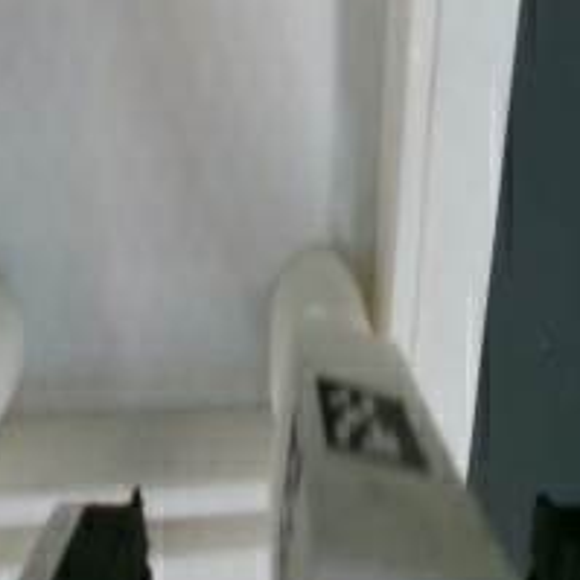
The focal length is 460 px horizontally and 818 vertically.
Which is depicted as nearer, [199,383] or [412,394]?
[412,394]

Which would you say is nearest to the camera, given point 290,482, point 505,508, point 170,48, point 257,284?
point 290,482

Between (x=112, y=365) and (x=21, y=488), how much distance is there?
35 mm

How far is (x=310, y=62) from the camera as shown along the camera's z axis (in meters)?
0.148

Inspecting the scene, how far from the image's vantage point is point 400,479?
8.7cm

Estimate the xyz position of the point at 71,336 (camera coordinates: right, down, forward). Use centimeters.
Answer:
(-7.8, 0.9, 16.9)

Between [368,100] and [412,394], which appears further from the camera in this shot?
[368,100]

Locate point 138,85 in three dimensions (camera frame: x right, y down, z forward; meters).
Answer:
(-0.048, -0.036, 0.149)

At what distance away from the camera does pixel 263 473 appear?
6.28 inches

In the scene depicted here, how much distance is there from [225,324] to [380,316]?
57mm

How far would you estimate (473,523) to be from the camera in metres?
0.082

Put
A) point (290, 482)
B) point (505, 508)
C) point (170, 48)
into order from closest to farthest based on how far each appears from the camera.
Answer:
point (290, 482)
point (170, 48)
point (505, 508)

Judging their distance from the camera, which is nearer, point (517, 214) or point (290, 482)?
point (290, 482)

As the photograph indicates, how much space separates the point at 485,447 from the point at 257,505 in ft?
0.305

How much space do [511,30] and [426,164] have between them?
29mm

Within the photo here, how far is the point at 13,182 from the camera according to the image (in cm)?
15.3

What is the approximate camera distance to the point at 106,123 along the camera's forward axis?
15.2 cm

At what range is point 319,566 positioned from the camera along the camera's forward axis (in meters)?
0.070

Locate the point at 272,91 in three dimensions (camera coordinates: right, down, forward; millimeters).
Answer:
(-6, -36, 151)

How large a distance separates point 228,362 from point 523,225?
0.111 metres

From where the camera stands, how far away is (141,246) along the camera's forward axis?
163 millimetres

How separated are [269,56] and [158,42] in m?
0.034

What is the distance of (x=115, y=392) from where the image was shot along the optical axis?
0.574 ft
